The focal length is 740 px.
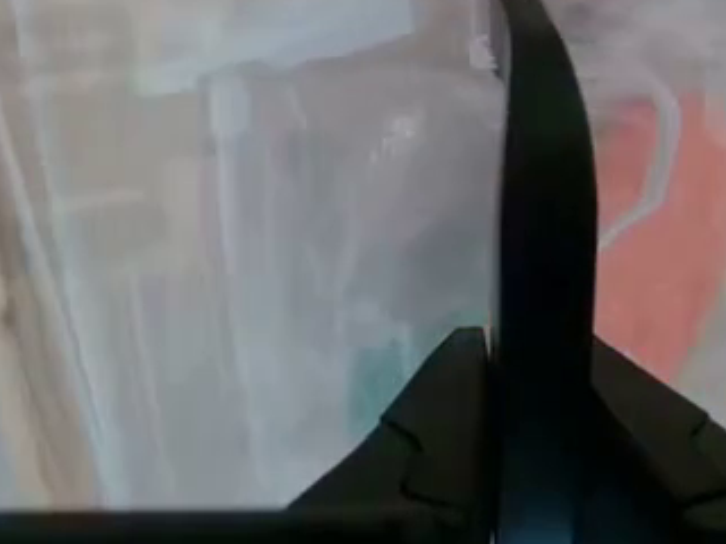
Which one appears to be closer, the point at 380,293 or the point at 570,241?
the point at 570,241

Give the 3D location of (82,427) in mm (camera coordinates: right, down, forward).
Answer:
(-115, 64, 323)

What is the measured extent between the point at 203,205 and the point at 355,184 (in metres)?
0.060

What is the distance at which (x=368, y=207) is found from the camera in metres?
0.295

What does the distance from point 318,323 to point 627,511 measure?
9.44 inches

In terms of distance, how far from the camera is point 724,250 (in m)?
0.297

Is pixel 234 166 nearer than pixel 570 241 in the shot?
No

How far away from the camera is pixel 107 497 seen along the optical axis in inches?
13.03

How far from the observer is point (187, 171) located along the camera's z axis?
29.5cm

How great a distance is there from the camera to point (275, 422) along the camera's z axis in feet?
1.046

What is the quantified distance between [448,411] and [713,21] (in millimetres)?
258

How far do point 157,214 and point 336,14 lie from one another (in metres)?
0.104

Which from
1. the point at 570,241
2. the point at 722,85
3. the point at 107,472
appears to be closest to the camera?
the point at 570,241

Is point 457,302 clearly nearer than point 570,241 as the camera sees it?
No

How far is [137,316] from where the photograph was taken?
0.311m

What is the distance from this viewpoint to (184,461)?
0.325 meters

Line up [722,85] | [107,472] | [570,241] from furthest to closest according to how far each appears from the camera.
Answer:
1. [107,472]
2. [722,85]
3. [570,241]

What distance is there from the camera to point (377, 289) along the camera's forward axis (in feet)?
0.994

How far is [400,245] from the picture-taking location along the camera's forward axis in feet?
0.978

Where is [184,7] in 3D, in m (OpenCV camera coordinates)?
(-0.065, -0.099, 0.281)

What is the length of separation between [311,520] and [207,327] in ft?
0.909

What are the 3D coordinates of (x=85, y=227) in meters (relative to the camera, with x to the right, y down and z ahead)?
(-0.107, -0.018, 0.303)
